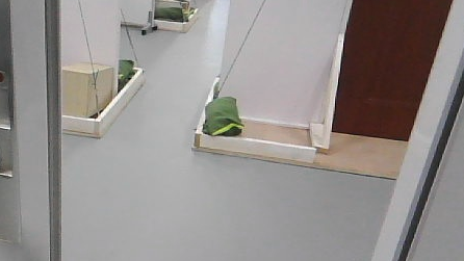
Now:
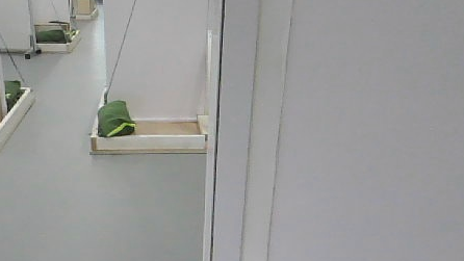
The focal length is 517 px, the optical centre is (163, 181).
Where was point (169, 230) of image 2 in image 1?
[264, 252]
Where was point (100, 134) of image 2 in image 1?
[205, 131]
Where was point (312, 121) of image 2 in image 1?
out of view
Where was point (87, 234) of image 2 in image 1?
[180, 241]
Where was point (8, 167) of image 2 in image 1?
[111, 153]
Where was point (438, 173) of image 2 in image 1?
out of view
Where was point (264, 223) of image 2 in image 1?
out of view
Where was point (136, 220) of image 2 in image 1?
[232, 235]
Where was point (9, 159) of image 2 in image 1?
[113, 144]
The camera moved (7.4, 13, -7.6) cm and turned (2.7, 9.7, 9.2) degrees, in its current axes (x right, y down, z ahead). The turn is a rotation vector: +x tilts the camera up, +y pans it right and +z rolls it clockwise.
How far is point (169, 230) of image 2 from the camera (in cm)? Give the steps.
Same point in image 1: (264, 252)
Lens distortion: small
Corrected for the turn = (264, 252) rotated by (-2.7, -9.7, -9.2) degrees = (188, 265)
Disparity in y = 265 - 230 = 35 px
Pixels from centre = 265 - 181 = 84 px
Depth = (focal length · move down - pixels from centre · move ahead) / disparity = (517 · 13 - 84 · (-7.6)) / 35 = (6721 - (-638.4)) / 35 = 7359.4 / 35 = 210.3 cm
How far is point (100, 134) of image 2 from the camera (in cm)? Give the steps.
Same point in image 1: (205, 131)
Lens distortion: small
Corrected for the turn = (205, 131) rotated by (-2.7, -9.7, -9.2) degrees = (111, 156)
Disparity in y = 156 - 134 = 22 px
Pixels from centre = 156 - 181 = -25 px
Depth = (focal length · move down - pixels from centre · move ahead) / disparity = (517 · 13 - (-25) · (-7.6)) / 22 = (6721 - 190) / 22 = 6531 / 22 = 296.9 cm
